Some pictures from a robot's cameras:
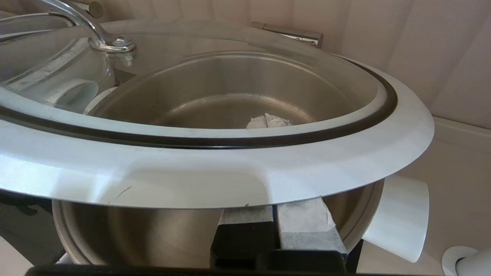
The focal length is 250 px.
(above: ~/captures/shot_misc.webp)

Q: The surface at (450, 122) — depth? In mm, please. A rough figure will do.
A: 355 mm.
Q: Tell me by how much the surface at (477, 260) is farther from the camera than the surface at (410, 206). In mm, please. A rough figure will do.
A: 46 mm.
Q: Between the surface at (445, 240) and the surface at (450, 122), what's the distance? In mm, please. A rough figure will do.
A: 178 mm.
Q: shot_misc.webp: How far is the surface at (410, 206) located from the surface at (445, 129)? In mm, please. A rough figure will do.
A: 249 mm.
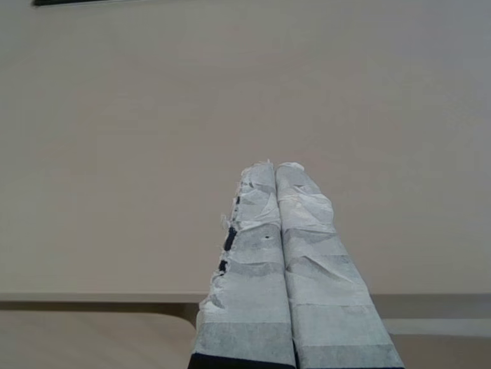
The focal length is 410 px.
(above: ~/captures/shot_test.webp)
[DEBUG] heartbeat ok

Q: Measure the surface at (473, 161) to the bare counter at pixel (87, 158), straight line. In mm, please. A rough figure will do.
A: 256 mm.
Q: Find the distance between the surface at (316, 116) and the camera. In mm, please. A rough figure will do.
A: 293 mm.
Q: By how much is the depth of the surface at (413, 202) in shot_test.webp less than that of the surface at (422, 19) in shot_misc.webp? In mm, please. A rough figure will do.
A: 44 mm.
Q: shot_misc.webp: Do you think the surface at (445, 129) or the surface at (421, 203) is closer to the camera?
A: The surface at (421, 203).
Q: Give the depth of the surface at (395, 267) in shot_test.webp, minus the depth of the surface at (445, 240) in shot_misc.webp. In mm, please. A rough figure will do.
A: -43 mm.
